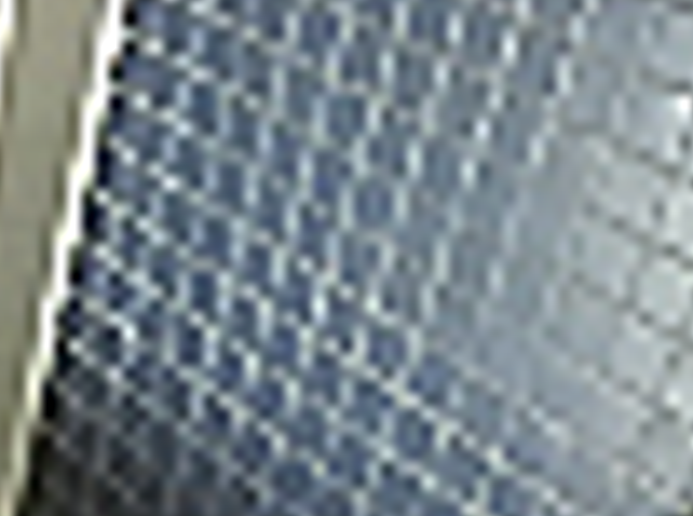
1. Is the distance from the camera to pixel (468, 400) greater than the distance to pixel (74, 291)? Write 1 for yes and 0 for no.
0
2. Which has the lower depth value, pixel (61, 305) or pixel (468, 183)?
pixel (468, 183)
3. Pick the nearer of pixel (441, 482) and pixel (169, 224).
pixel (441, 482)
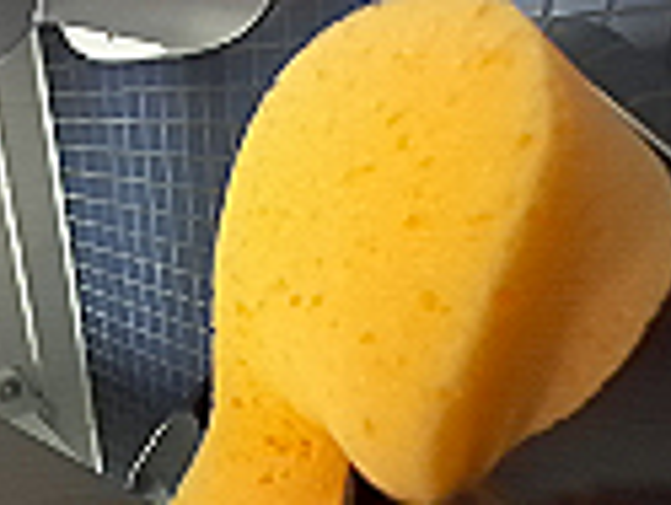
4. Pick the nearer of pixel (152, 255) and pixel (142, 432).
pixel (152, 255)
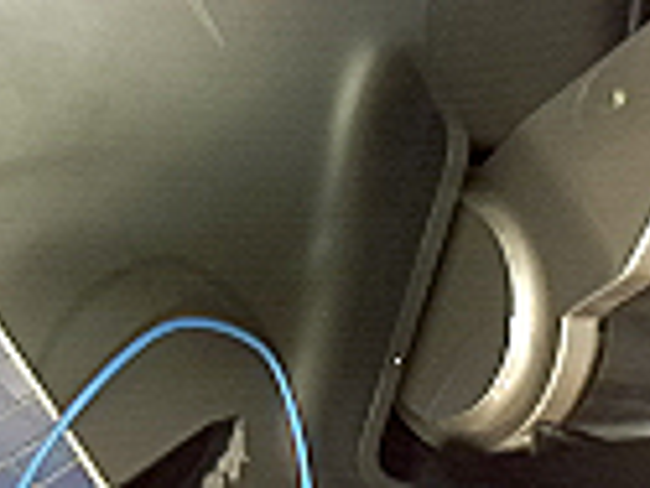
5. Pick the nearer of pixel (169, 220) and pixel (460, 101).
pixel (169, 220)
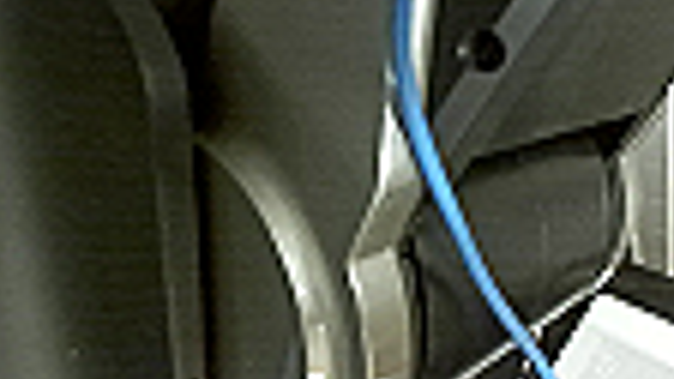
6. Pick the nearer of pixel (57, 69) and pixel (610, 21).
pixel (610, 21)
